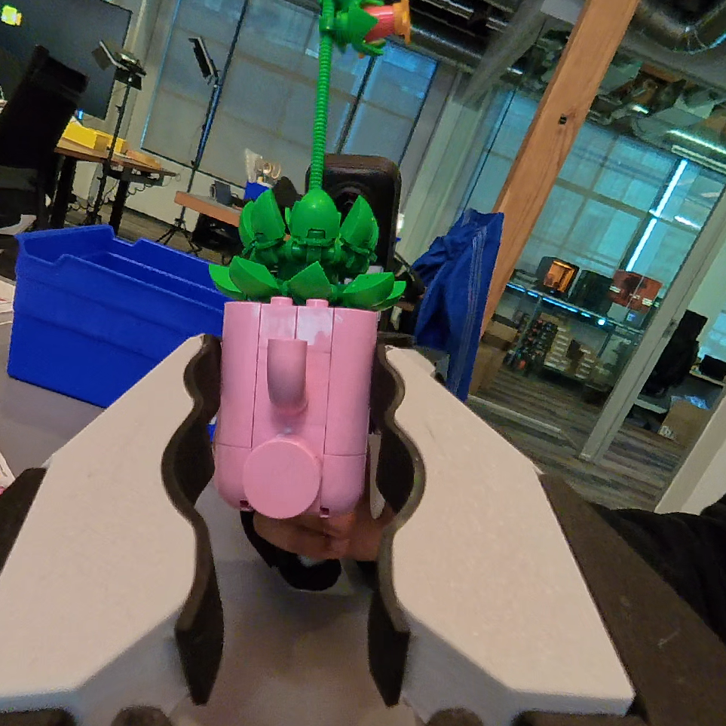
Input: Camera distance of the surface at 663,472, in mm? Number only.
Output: 4582
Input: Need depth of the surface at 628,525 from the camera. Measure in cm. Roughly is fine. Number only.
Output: 38
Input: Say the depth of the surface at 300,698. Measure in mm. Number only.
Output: 247
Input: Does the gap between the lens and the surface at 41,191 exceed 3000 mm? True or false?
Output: False.
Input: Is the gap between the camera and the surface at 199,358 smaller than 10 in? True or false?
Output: True.
